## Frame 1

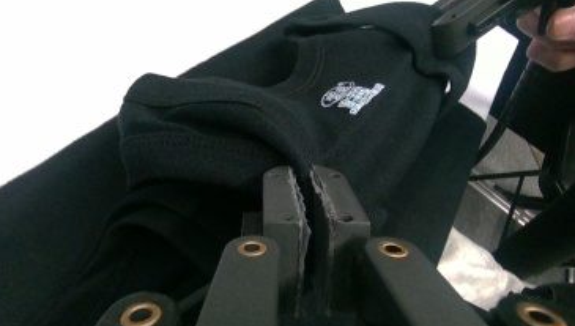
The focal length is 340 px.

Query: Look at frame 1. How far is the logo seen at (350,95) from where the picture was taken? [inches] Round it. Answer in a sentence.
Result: Measured from the camera, the logo seen at (350,95) is 7 inches away.
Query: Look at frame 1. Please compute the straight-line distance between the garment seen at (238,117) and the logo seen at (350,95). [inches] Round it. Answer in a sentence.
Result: The vector from the garment seen at (238,117) to the logo seen at (350,95) has a length of 3 inches.
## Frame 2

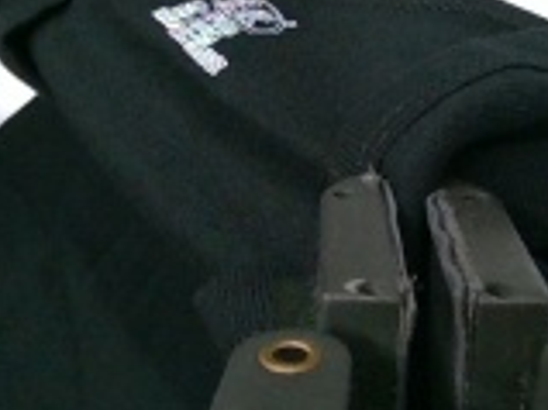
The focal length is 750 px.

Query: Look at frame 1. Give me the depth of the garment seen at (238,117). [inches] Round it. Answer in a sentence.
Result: The garment seen at (238,117) sits 5 inches from the camera.
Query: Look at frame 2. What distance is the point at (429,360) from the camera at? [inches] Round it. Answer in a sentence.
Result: The point at (429,360) sits 3 inches from the camera.
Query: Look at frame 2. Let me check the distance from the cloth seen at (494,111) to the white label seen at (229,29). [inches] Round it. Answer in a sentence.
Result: The cloth seen at (494,111) and the white label seen at (229,29) sit about 3 inches from each other.
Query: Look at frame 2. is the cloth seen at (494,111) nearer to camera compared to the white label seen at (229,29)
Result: yep
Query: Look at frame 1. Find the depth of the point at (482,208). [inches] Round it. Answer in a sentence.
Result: The camera sees the point at (482,208) at a depth of 52 inches.
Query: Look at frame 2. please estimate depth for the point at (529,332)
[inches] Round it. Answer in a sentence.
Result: The distance from the camera to the point at (529,332) is 3 inches.
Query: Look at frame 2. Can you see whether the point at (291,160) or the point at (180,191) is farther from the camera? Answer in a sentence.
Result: From the camera's viewpoint, the farther of the point at (291,160) and the point at (180,191) is the point at (180,191).
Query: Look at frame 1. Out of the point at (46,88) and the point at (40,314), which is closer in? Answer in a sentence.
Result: In the depth comparison of the point at (46,88) and the point at (40,314), the closer one is the point at (40,314).
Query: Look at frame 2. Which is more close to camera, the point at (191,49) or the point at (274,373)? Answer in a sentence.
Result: Of the point at (191,49) and the point at (274,373), the camera is closer to the point at (274,373).
